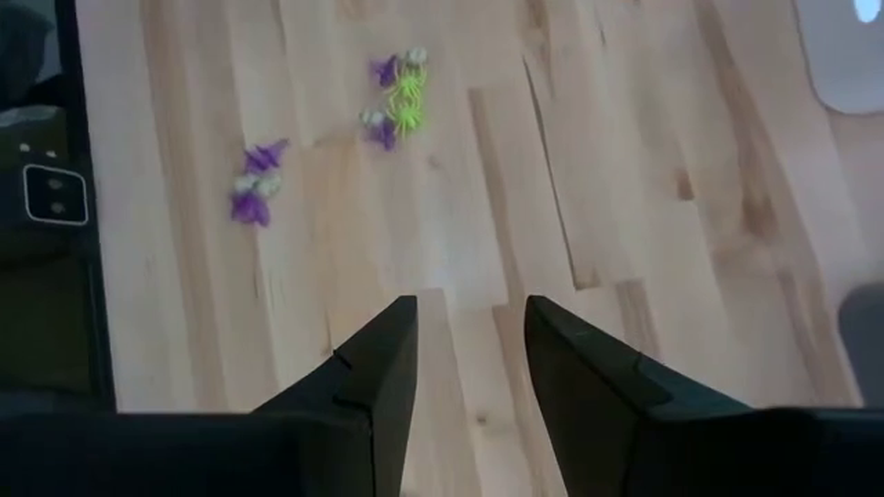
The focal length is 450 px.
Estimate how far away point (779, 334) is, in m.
0.274
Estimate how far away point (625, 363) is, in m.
0.072
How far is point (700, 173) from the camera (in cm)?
29.0
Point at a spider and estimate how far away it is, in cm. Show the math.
Location: (406, 109)
Endpoints: (405, 100), (405, 134)
Span in pixels = 134 − 100 = 34 px
Real span ≈ 2.5 cm
Distance from the camera = focal length × real span / span in pixels = 450 × 2.5 / 34 = 33.1 cm
